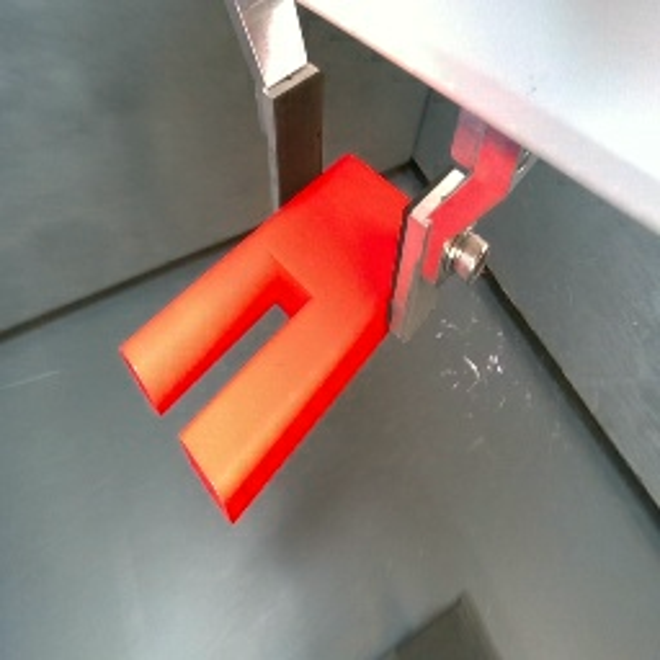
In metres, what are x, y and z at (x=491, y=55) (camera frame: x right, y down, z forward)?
(0.028, -0.035, 0.067)

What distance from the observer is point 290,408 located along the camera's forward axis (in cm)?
11.8

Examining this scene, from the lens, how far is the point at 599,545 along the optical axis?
20.8 cm

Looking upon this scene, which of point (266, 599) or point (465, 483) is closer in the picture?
point (266, 599)

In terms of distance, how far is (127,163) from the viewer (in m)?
0.243

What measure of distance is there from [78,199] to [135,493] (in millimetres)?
134

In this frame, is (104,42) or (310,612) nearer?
(310,612)

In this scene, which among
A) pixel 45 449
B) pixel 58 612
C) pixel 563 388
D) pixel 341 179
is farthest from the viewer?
pixel 563 388

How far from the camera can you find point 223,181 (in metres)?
0.265

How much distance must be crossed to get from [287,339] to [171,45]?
0.623 feet

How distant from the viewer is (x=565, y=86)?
2.38 inches

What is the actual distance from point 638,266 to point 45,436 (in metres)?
0.333

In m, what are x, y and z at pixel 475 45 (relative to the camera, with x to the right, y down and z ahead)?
(0.026, -0.037, 0.069)

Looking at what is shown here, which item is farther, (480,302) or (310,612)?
(480,302)

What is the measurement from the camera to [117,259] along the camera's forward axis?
0.250 metres

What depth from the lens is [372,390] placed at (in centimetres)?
23.9

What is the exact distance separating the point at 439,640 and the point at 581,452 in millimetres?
127

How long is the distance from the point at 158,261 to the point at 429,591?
0.213 meters

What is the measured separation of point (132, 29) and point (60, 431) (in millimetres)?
177

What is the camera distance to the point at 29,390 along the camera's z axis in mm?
229

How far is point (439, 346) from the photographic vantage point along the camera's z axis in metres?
0.254

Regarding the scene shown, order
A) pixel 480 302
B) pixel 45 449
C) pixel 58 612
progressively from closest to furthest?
1. pixel 58 612
2. pixel 45 449
3. pixel 480 302

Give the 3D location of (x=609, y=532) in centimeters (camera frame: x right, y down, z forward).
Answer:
(15.2, 7.9, 21.1)
